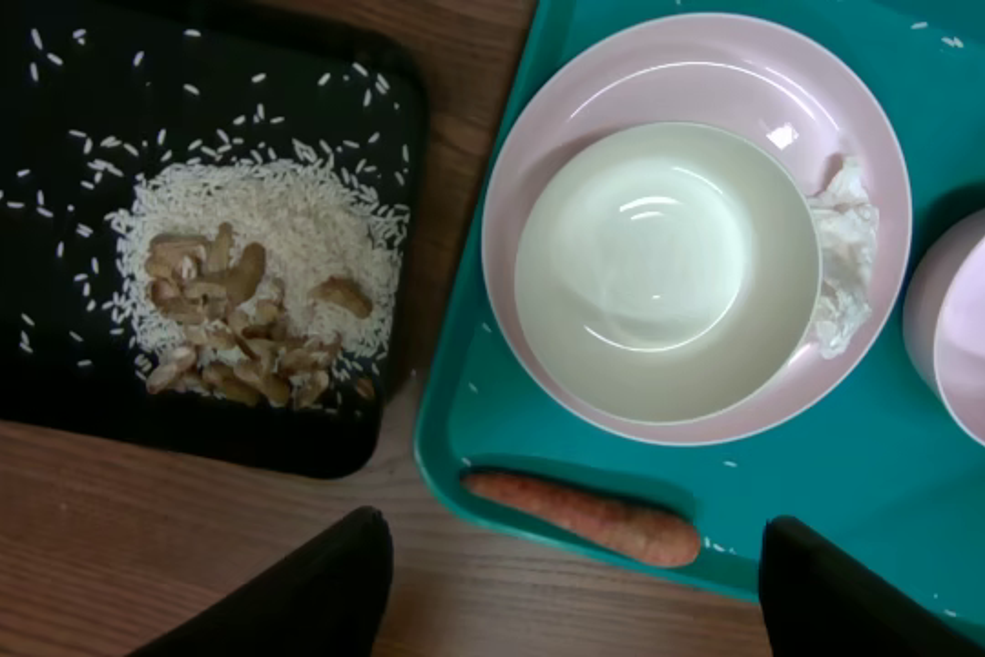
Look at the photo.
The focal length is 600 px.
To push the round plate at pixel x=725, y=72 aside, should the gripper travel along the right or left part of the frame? right
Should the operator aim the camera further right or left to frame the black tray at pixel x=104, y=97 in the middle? left
